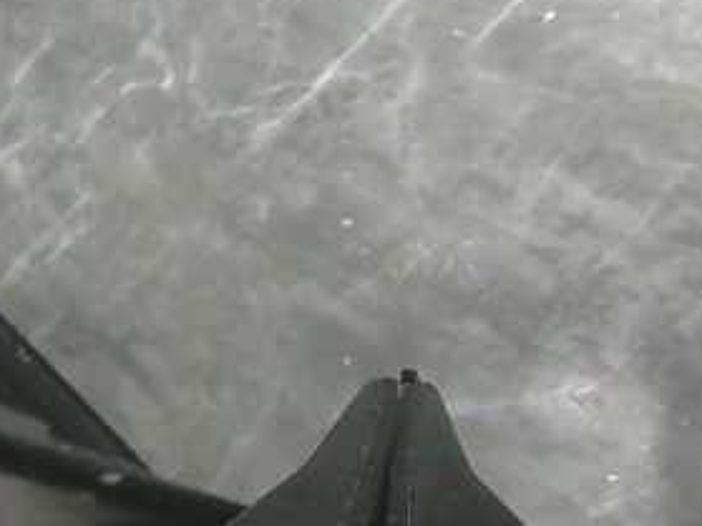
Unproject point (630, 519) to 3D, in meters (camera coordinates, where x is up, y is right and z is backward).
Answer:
(-0.071, 0.077, -0.265)

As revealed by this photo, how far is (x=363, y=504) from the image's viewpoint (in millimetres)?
95

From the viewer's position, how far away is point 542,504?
27.9 centimetres

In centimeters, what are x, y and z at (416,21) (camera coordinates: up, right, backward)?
(7.5, 2.1, -30.9)

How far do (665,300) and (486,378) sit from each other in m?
0.058

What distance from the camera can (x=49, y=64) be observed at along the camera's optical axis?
399 millimetres

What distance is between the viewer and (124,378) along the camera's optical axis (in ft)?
1.212

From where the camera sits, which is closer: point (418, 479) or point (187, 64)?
point (418, 479)

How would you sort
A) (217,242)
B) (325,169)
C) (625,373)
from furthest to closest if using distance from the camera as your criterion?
1. (217,242)
2. (325,169)
3. (625,373)

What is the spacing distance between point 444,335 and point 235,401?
0.083 metres

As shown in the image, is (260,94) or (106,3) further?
(106,3)

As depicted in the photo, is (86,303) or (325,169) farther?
(86,303)

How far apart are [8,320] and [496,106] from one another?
0.222 meters

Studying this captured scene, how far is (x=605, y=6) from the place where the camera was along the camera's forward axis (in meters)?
0.276

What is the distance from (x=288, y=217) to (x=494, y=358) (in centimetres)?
8.8

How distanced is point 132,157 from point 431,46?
12.7 cm

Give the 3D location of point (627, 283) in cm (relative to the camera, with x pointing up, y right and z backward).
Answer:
(-0.6, 7.7, -26.9)

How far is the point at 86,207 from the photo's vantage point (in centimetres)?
38.4

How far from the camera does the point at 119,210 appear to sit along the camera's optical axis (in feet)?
1.229

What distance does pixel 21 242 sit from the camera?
1.321ft

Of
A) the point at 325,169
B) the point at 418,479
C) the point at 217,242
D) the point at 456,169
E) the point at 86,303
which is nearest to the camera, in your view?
the point at 418,479

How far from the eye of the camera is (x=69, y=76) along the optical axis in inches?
15.43
